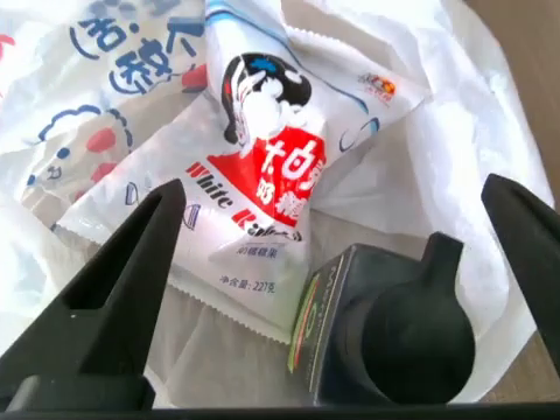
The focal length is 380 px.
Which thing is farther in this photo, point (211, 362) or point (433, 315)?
point (211, 362)

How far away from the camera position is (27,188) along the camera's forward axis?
224 mm

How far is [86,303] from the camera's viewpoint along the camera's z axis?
0.08 metres

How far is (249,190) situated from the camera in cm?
18.3

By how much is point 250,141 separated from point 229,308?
8.8cm

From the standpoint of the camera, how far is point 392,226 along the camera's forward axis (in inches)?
9.07

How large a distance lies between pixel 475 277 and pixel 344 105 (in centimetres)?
10.8

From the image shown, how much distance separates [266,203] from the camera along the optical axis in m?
0.17

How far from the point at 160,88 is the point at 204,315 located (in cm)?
14.2

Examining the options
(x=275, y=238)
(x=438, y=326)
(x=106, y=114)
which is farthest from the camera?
(x=106, y=114)

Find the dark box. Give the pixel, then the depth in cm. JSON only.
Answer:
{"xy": [328, 327], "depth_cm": 12.2}

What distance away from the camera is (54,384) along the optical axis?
0.204ft

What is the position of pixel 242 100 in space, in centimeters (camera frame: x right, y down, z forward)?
(-1.9, -5.3, 18.4)

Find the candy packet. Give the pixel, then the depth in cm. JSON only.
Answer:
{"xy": [263, 174], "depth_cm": 17.2}

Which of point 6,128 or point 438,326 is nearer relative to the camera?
point 438,326

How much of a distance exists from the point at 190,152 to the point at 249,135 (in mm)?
47

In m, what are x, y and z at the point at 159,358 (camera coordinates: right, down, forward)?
(-0.065, 0.079, 0.206)

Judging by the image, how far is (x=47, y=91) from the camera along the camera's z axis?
0.679 ft

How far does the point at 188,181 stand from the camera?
0.20 meters
